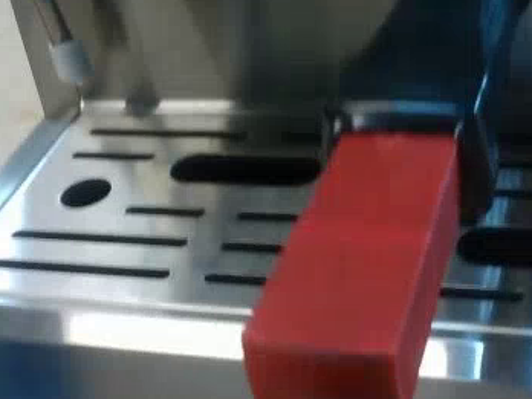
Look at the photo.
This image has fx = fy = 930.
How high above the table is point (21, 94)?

0.0 in.

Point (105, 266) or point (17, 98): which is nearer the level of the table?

Point (17, 98).

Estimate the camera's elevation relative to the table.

9.5 in.

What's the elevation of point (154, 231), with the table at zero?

2.2 in.

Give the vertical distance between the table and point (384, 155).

6.2 in.

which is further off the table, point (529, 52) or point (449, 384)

Point (529, 52).

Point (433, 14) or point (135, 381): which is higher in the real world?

Point (433, 14).

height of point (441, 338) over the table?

2.2 in.

